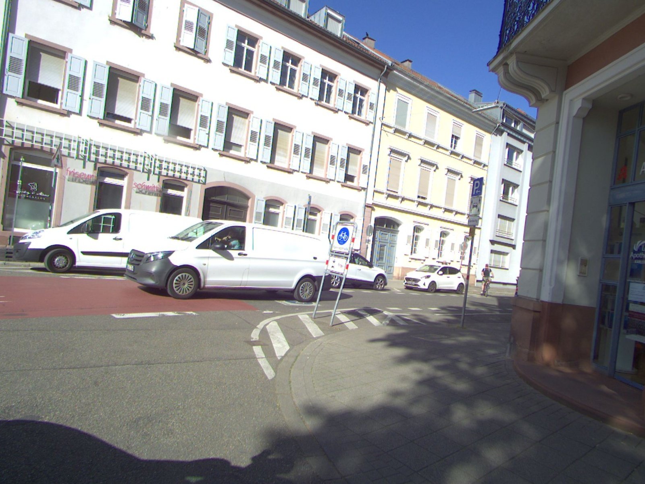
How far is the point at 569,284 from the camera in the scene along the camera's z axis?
526cm

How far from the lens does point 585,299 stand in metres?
5.27

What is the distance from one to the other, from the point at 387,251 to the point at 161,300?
18321 mm

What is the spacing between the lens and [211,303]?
8.94 meters

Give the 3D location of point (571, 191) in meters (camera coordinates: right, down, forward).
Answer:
(3.33, -0.65, 5.22)

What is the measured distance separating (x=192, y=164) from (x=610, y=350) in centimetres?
1618

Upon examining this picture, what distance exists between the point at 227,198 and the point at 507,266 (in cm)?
2367

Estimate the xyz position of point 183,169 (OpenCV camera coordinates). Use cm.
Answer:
(-591, -297, 1724)

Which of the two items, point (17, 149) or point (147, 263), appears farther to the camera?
point (17, 149)

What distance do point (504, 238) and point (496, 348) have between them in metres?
27.8

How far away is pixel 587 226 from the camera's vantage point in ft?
17.3

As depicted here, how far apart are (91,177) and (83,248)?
5648 mm

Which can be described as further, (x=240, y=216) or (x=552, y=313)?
(x=240, y=216)

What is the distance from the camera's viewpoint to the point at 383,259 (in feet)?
82.1

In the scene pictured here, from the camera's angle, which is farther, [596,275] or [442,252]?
[442,252]

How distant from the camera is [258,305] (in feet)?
31.8

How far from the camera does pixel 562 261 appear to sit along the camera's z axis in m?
5.21

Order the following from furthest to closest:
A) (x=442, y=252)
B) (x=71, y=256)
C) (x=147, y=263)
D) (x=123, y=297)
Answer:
(x=442, y=252)
(x=71, y=256)
(x=147, y=263)
(x=123, y=297)

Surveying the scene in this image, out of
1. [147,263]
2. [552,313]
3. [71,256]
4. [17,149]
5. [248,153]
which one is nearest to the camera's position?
[552,313]

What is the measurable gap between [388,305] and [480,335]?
193 inches

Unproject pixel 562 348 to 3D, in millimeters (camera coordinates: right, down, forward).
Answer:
(3234, 1383, 5217)

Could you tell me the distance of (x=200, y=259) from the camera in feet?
29.6

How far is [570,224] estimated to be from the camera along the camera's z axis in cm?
524
